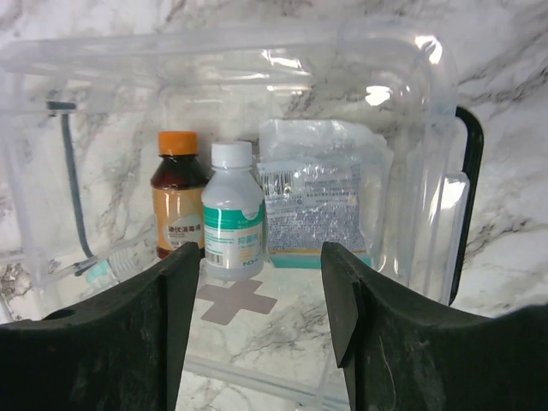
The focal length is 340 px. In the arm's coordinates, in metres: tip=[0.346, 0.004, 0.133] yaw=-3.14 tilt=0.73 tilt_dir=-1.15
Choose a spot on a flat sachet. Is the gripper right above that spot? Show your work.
Flat sachet: at (321, 197)
Going straight down, the gripper lands at: (311, 202)
Error right in the picture ~ 0.006 m
Error up in the picture ~ 0.003 m
Picture right, in the arm's axes = (cos(yaw), sin(yaw)) = (cos(-3.14), sin(-3.14)) = (-1.000, -0.002)
Picture up, in the arm's axes = (-sin(yaw), cos(yaw)) = (0.002, -1.000)
Move = error right * picture right + error up * picture up = 0.006 * (-1.000, -0.002) + 0.003 * (0.002, -1.000) = (-0.006, -0.003) m
New position = tip + move = (0.346, 0.004) + (-0.006, -0.003) = (0.340, 0.001) m
Length of the move = sqrt((-0.006)**2 + (-0.003)**2) = 0.007 m
Lined up (within 0.02 m)? 0.007 < 0.02, so yes
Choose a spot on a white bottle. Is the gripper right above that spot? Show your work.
White bottle: at (233, 214)
Going straight down, the gripper lands at: (311, 202)
Error right in the picture ~ -0.049 m
Error up in the picture ~ -0.007 m
Picture right, in the arm's axes = (cos(yaw), sin(yaw)) = (cos(-3.14), sin(-3.14)) = (-1.000, -0.002)
Picture up, in the arm's axes = (-sin(yaw), cos(yaw)) = (0.002, -1.000)
Move = error right * picture right + error up * picture up = -0.049 * (-1.000, -0.002) + (-0.007) * (0.002, -1.000) = (0.049, 0.007) m
New position = tip + move = (0.346, 0.004) + (0.049, 0.007) = (0.395, 0.011) m
Length of the move = sqrt(0.049**2 + 0.007**2) = 0.049 m
Lined up (within 0.02 m)? 0.049 >= 0.02, so no
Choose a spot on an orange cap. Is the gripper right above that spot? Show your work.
Orange cap: at (178, 143)
Going straight down, the gripper lands at: (311, 202)
Error right in the picture ~ -0.096 m
Error up in the picture ~ 0.040 m
Picture right, in the arm's axes = (cos(yaw), sin(yaw)) = (cos(-3.14), sin(-3.14)) = (-1.000, -0.002)
Picture up, in the arm's axes = (-sin(yaw), cos(yaw)) = (0.002, -1.000)
Move = error right * picture right + error up * picture up = -0.096 * (-1.000, -0.002) + 0.040 * (0.002, -1.000) = (0.096, -0.040) m
New position = tip + move = (0.346, 0.004) + (0.096, -0.040) = (0.442, -0.036) m
Length of the move = sqrt(0.096**2 + (-0.040)**2) = 0.104 m
Lined up (within 0.02 m)? 0.104 >= 0.02, so no
